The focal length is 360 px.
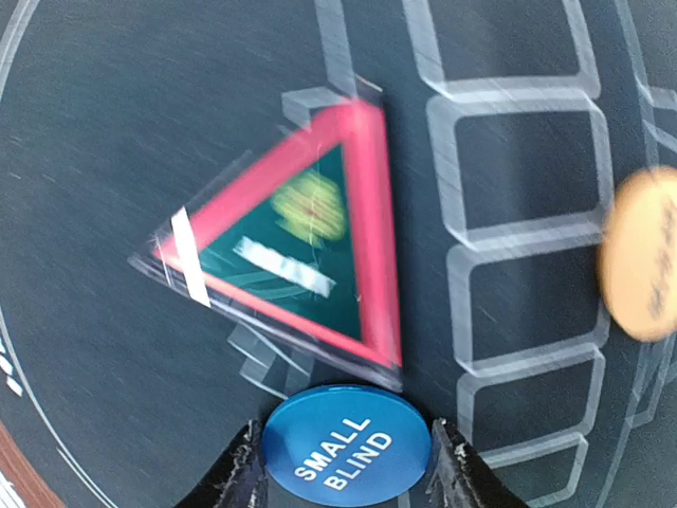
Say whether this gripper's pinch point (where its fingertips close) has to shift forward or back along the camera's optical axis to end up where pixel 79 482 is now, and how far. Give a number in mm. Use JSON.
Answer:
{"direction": "forward", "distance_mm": 21}

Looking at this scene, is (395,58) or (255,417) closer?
(395,58)

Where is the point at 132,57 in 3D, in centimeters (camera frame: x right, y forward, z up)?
(-5.7, 7.6, 5.3)

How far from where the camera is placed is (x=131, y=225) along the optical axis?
0.281 feet

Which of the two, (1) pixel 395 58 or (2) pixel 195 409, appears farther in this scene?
(2) pixel 195 409

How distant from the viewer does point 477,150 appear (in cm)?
7.8

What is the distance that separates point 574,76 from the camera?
0.235ft

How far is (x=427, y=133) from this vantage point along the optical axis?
7.8 cm

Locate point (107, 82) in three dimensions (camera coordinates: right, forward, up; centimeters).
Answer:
(-6.6, 7.8, 4.7)

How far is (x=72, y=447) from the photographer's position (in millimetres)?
108

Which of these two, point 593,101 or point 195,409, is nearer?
point 593,101

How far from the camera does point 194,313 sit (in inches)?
3.53

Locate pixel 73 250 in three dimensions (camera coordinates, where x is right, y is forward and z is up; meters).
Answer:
(-0.083, 0.088, 0.000)

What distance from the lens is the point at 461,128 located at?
77mm

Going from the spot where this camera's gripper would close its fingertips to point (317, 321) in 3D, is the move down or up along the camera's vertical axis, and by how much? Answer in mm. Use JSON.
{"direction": "up", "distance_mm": 38}

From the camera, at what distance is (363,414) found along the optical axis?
8.1cm

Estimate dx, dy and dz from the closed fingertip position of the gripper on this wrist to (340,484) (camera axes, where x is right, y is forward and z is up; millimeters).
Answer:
(-3, -8, -9)

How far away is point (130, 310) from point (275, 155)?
0.062 m

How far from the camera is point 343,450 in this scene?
0.270 feet

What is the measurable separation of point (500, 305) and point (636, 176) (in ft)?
0.181

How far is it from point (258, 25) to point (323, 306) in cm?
7.0

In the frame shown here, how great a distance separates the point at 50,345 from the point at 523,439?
0.166m

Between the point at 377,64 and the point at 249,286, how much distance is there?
60mm

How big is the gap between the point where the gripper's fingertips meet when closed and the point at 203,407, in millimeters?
45

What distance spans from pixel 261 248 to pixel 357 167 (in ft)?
0.091
